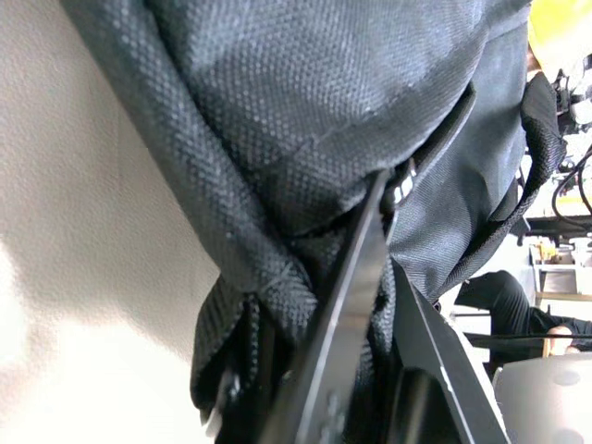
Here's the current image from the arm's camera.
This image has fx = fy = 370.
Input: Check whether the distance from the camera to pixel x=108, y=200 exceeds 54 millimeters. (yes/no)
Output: Yes
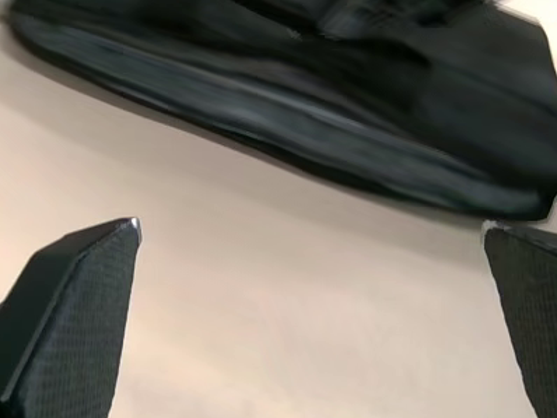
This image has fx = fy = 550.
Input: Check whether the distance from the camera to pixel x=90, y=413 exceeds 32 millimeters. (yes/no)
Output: Yes
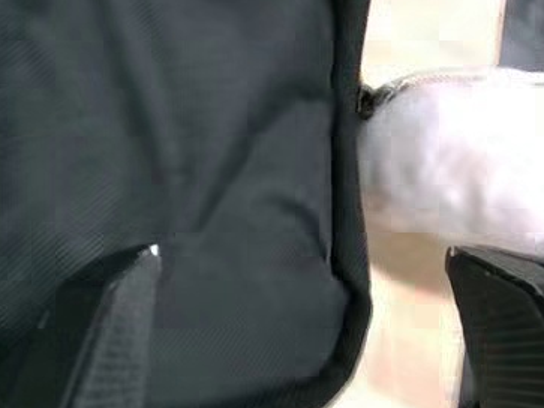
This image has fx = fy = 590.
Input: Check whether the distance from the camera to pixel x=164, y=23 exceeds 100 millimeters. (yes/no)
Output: Yes
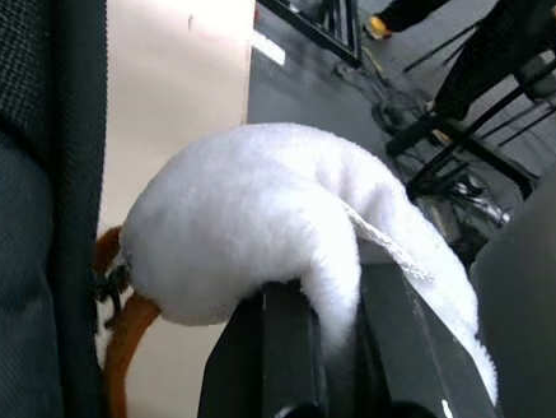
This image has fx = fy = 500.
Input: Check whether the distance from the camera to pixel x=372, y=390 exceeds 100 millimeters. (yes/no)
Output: No
